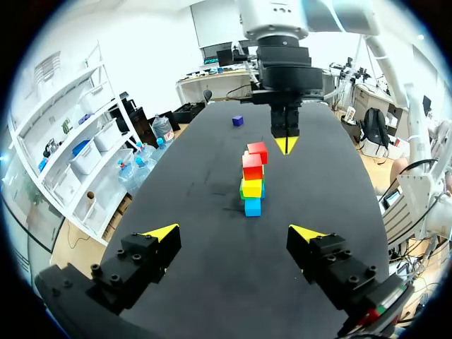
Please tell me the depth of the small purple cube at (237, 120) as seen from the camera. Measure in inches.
21.3
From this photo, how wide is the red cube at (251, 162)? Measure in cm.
2.9
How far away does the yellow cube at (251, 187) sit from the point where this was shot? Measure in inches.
9.5
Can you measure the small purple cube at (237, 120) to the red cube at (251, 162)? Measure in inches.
14.1
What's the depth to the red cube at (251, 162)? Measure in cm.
23.2
